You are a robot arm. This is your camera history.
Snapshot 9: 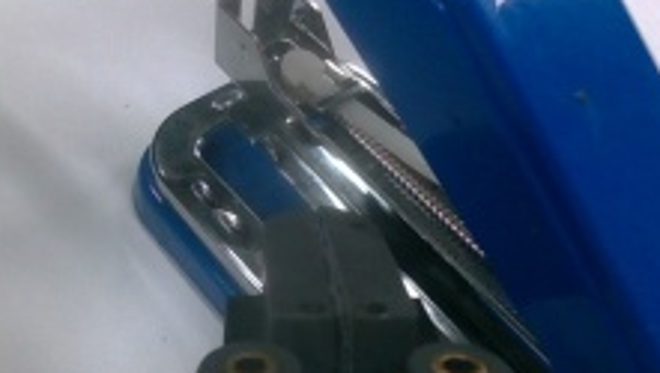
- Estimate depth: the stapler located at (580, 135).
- Approximately 7.3 centimeters.
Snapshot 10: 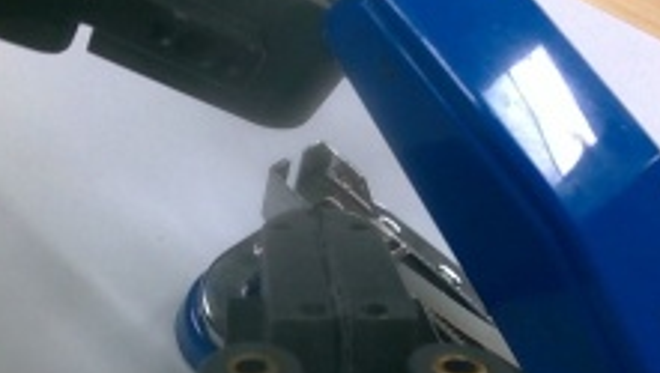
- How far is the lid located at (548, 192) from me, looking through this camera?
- That's 8.4 centimeters.
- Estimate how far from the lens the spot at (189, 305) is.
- It's roughly 13.7 centimeters from the lens.
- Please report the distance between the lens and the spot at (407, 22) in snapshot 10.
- Its depth is about 8.7 centimeters.
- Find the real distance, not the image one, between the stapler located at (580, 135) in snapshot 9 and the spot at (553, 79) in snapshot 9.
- Somewhere around 0.7 centimeters.
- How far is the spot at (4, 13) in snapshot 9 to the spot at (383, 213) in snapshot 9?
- roughly 12.8 centimeters
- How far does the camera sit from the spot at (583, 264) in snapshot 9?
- I'd say 7.5 centimeters.
